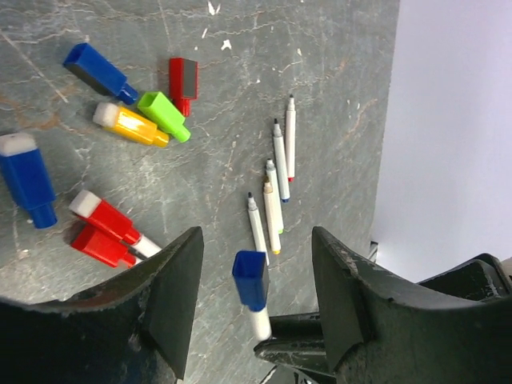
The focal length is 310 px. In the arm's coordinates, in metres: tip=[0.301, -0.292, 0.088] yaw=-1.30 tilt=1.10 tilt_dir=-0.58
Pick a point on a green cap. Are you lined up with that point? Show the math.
Green cap: at (155, 106)
Spot straight below the gripper: (149, 205)
Gap right in the image ≈ -0.001 m
Gap up in the image ≈ 0.059 m
Image right, in the arm's axes = (cos(yaw), sin(yaw)) = (cos(-1.30), sin(-1.30)) = (0.267, -0.964)
Image up, in the arm's axes = (-sin(yaw), cos(yaw)) = (0.964, 0.267)
Move = gap right × image right + gap up × image up = -0.001 × (0.267, -0.964) + 0.059 × (0.964, 0.267) = (0.057, 0.017) m
Target = tip + move = (0.301, -0.292) + (0.057, 0.017) = (0.358, -0.275) m
Length of the move = √(0.057² + 0.017²) = 0.059 m
Lined up (within 0.02 m)? 0.059 ≥ 0.02, so no
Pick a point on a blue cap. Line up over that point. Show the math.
Blue cap: at (250, 266)
Spot straight below the gripper: (149, 205)
Gap right in the image ≈ -0.025 m (as if seen from straight overhead; perspective puts the point's pixel right of the landing spot)
Gap up in the image ≈ -0.003 m
Image right, in the arm's axes = (cos(yaw), sin(yaw)) = (cos(-1.30), sin(-1.30)) = (0.267, -0.964)
Image up, in the arm's axes = (-sin(yaw), cos(yaw)) = (0.964, 0.267)
Move = gap right × image right + gap up × image up = -0.025 × (0.267, -0.964) + (-0.003) × (0.964, 0.267) = (-0.010, 0.023) m
Target = tip + move = (0.301, -0.292) + (-0.010, 0.023) = (0.291, -0.269) m
Length of the move = √((-0.010)² + 0.023²) = 0.025 m
Lined up already (within 0.02 m)? 0.025 ≥ 0.02, so no
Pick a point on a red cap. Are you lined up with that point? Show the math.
Red cap: at (93, 242)
Spot straight below the gripper: (149, 205)
Gap right in the image ≈ -0.043 m
Gap up in the image ≈ -0.006 m
Image right, in the arm's axes = (cos(yaw), sin(yaw)) = (cos(-1.30), sin(-1.30)) = (0.267, -0.964)
Image up, in the arm's axes = (-sin(yaw), cos(yaw)) = (0.964, 0.267)
Move = gap right × image right + gap up × image up = -0.043 × (0.267, -0.964) + (-0.006) × (0.964, 0.267) = (-0.017, 0.040) m
Target = tip + move = (0.301, -0.292) + (-0.017, 0.040) = (0.284, -0.252) m
Length of the move = √((-0.017)² + 0.040²) = 0.043 m
Lined up (within 0.02 m)? 0.043 ≥ 0.02, so no
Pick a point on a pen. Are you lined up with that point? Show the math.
Pen: at (278, 135)
Spot straight below the gripper: (149, 205)
Gap right in the image ≈ 0.139 m
Gap up in the image ≈ 0.033 m
Image right, in the arm's axes = (cos(yaw), sin(yaw)) = (cos(-1.30), sin(-1.30)) = (0.267, -0.964)
Image up, in the arm's axes = (-sin(yaw), cos(yaw)) = (0.964, 0.267)
Move = gap right × image right + gap up × image up = 0.139 × (0.267, -0.964) + 0.033 × (0.964, 0.267) = (0.069, -0.125) m
Target = tip + move = (0.301, -0.292) + (0.069, -0.125) = (0.370, -0.417) m
Length of the move = √(0.069² + (-0.125)²) = 0.143 m
Lined up (within 0.02 m)? 0.143 ≥ 0.02, so no
